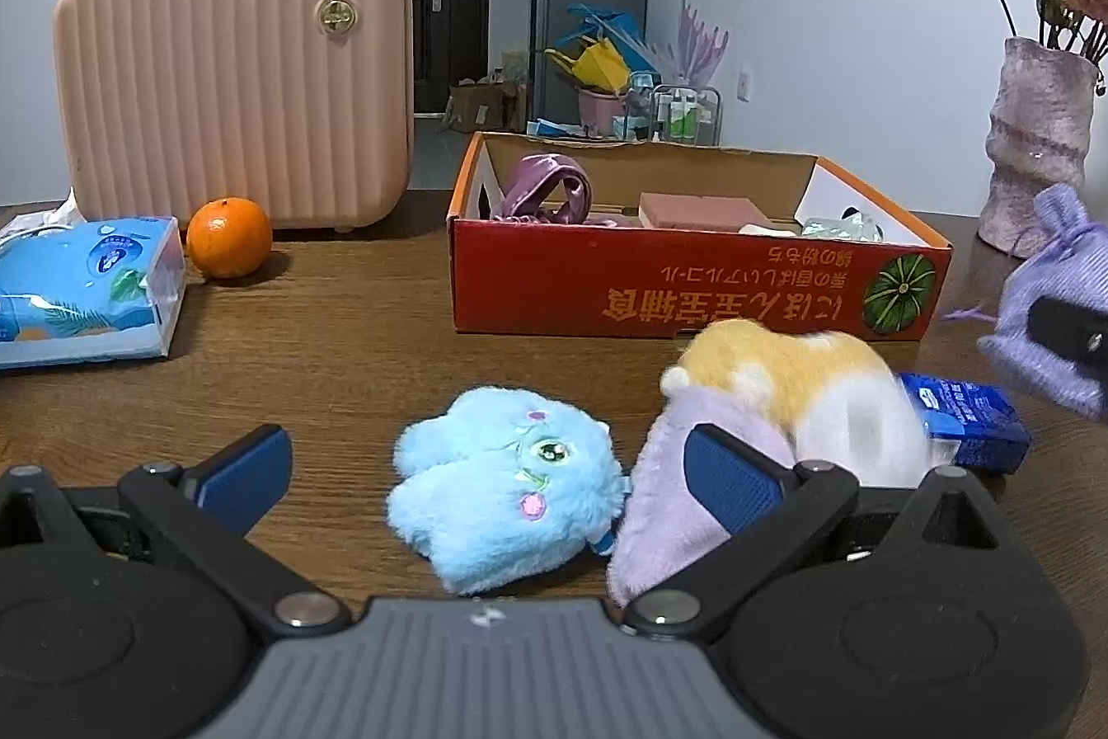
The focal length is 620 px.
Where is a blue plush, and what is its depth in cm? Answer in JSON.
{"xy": [505, 498], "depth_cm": 19.9}
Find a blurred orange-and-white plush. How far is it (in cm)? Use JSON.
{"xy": [781, 378], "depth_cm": 23.6}
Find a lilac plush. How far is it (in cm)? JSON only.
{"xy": [666, 469], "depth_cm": 19.5}
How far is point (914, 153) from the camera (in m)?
0.974
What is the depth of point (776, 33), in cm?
152.0
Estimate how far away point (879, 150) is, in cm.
109.2
